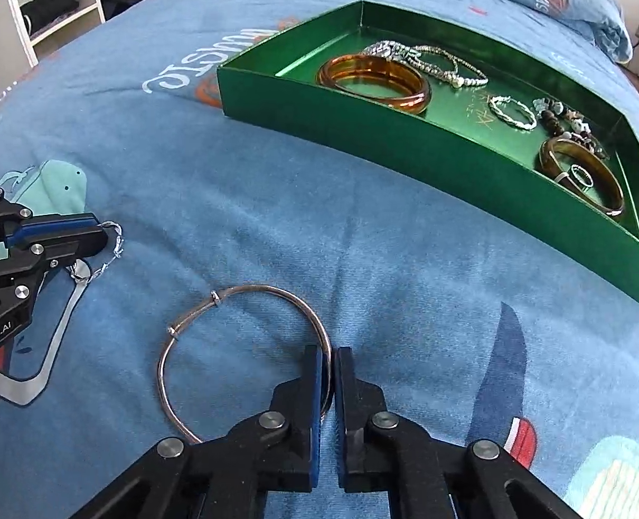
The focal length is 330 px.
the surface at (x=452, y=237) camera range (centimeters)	13.7
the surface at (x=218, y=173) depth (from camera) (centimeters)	15.8
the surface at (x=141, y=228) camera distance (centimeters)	14.5
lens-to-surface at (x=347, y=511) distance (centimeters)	8.5
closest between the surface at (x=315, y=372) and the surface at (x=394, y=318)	surface at (x=315, y=372)
